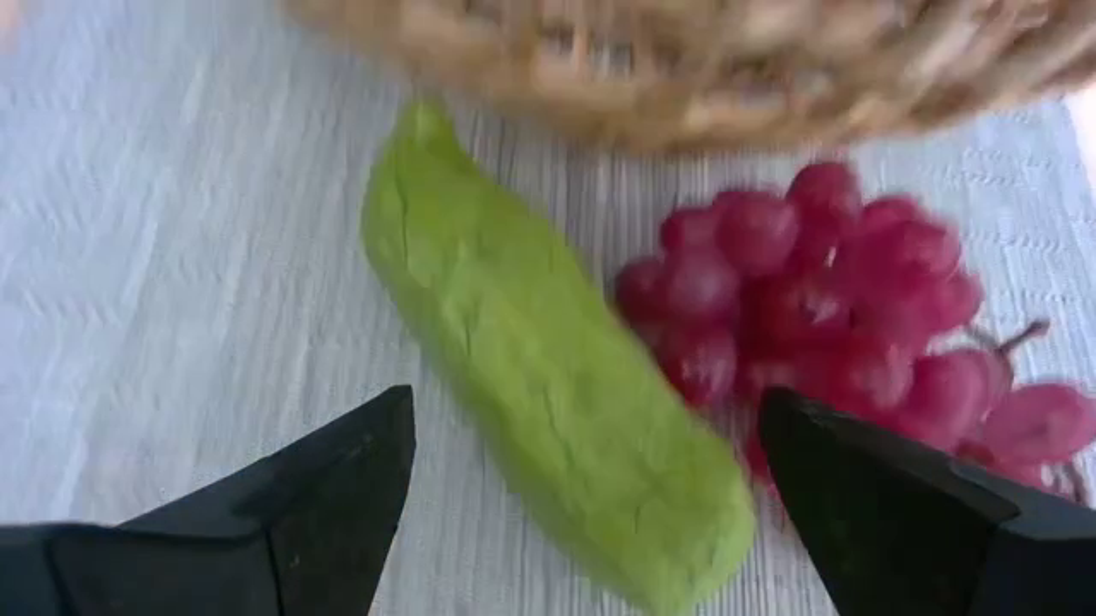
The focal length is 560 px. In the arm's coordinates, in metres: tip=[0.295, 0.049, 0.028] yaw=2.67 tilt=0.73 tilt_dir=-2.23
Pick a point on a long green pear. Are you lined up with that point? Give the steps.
Long green pear: pixel (533, 358)
Going straight down, the gripper lands at: (597, 405)
Error right in the image ≈ -0.013 m
Error up in the image ≈ 0.009 m
Image right, in the arm's axes = (cos(yaw), sin(yaw)) = (cos(2.67), sin(2.67)) = (-0.891, 0.454)
Image up, in the arm's axes = (-sin(yaw), cos(yaw)) = (-0.454, -0.891)
Move = error right × image right + error up × image up = -0.013 × (-0.891, 0.454) + 0.009 × (-0.454, -0.891) = (0.007, -0.014) m
Goal = tip + move = (0.295, 0.049) + (0.007, -0.014) = (0.302, 0.035) m
Length of the move = √(0.007² + (-0.014)²) = 0.016 m
Lined up (within 0.02 m)? 0.016 < 0.02, so yes
